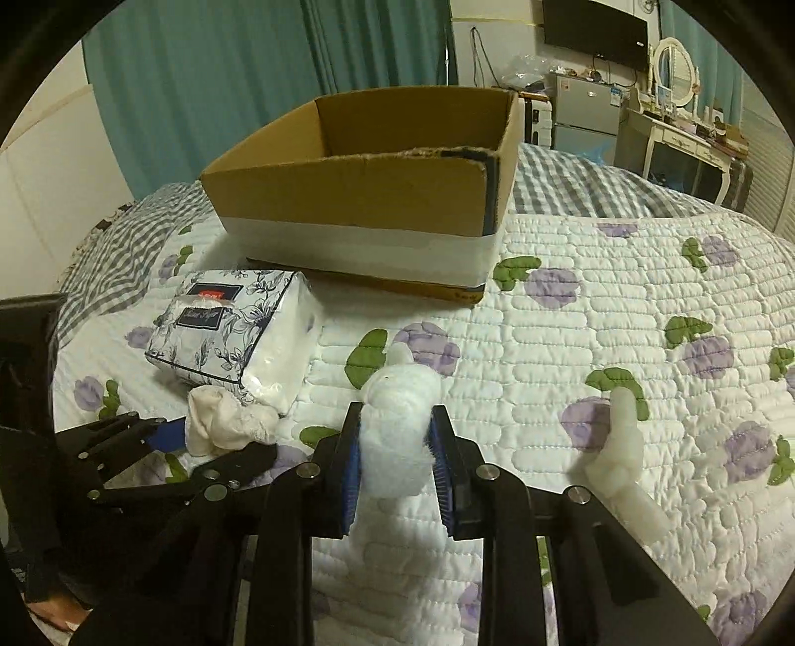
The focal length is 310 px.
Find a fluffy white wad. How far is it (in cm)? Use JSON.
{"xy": [398, 423], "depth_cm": 10.2}
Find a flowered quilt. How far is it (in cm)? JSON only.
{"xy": [621, 298], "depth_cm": 18.5}
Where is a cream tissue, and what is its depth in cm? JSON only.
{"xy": [224, 423], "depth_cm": 12.9}
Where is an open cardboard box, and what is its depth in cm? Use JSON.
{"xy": [358, 199], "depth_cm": 15.3}
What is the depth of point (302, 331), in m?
0.184
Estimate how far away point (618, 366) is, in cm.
15.8
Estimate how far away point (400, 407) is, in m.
0.106
